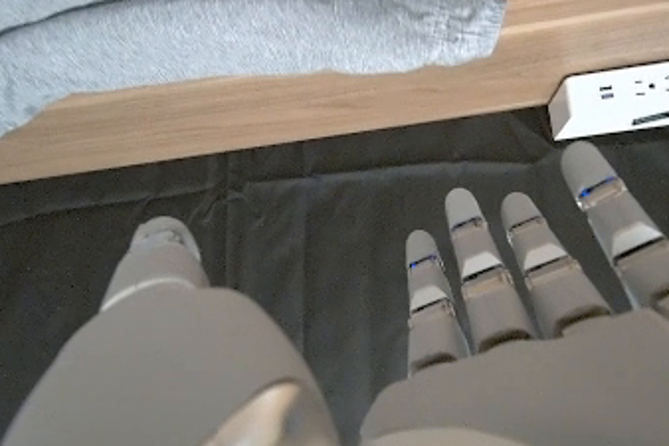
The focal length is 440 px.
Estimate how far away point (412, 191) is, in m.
0.539
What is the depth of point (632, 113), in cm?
48.5
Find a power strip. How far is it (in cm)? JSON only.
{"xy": [634, 98], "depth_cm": 46.6}
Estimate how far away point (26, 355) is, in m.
0.567
